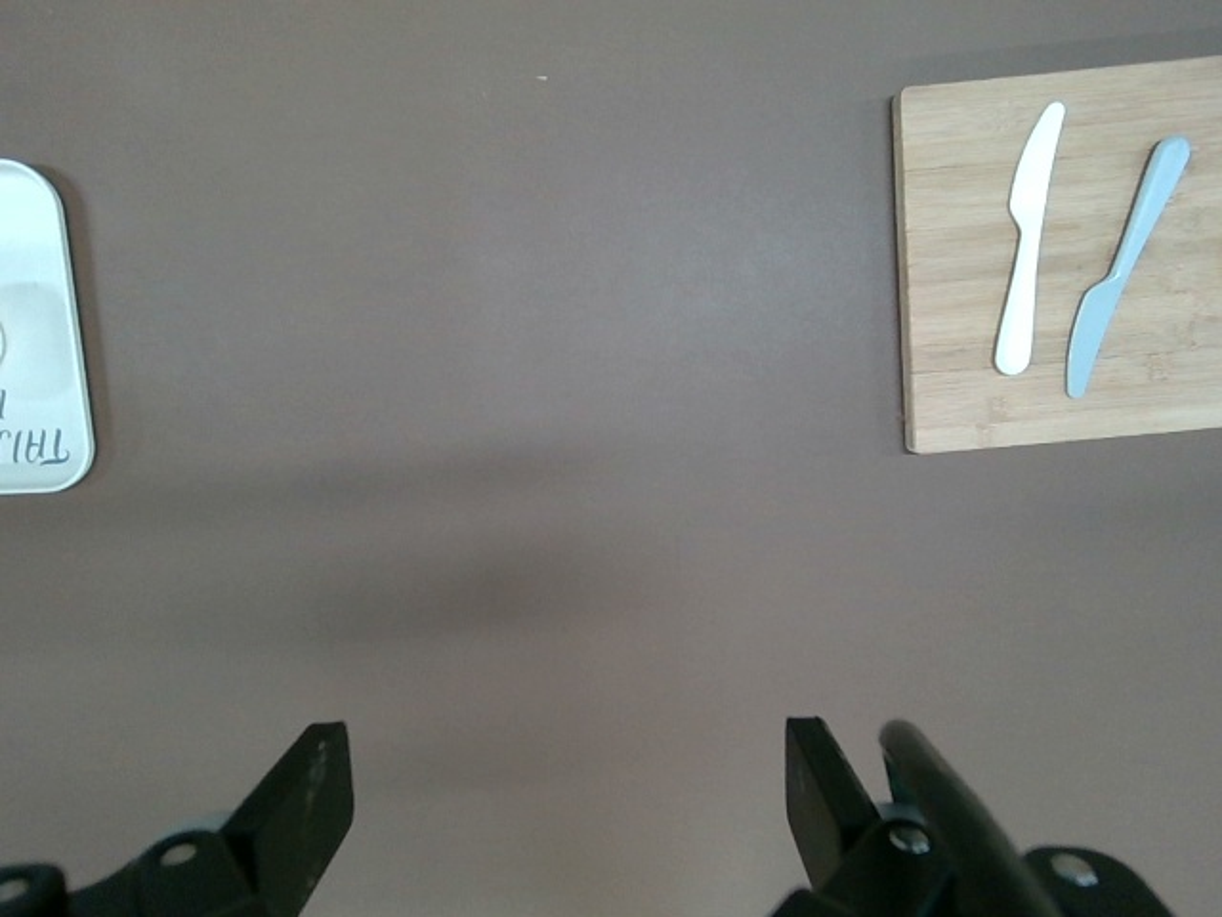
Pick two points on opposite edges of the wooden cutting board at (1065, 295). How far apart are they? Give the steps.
Physical size: about 23.5 cm
Endpoints: (1056, 74), (1071, 438)
Size in the image = sqrt((1071 - 1056)^2 + (438 - 74)^2) = 364 px
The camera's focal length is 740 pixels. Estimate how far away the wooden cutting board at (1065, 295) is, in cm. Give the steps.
Distance = focal length * physical size / size in the image = 740 * 23.5 / 364 = 47.8 cm
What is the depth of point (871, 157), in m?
0.486
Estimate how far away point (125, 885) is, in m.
0.099
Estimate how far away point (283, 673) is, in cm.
53.6
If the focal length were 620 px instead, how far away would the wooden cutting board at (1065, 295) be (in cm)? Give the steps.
Distance = focal length * physical size / size in the image = 620 * 23.5 / 364 = 40.0 cm
